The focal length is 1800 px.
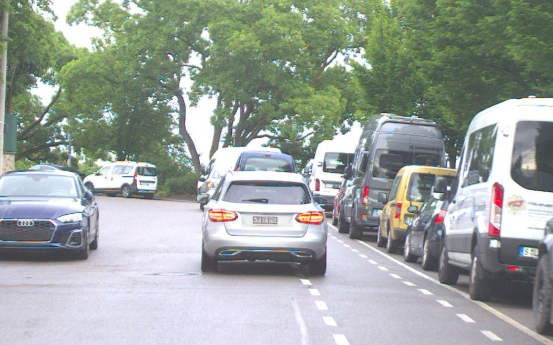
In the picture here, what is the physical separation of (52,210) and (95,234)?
76 cm

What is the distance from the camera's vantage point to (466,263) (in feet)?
82.2

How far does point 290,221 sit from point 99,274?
2666 mm

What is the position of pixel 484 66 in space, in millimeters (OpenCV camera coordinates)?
(3580, -1809, 30861)

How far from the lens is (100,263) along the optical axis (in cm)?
2717

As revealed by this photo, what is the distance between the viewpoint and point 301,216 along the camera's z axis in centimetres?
2440

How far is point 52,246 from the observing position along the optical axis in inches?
1099

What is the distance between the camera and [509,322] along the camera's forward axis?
19.1 m

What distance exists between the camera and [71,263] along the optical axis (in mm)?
27377

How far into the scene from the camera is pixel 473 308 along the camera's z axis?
21.0 metres

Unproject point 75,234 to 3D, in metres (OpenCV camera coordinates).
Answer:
(-3.11, 0.97, 28.04)

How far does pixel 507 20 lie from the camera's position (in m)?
24.5

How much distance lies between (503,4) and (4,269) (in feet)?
25.7

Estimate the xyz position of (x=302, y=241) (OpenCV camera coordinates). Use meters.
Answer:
(0.35, 0.93, 24.31)

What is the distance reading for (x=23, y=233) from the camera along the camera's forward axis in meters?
27.8
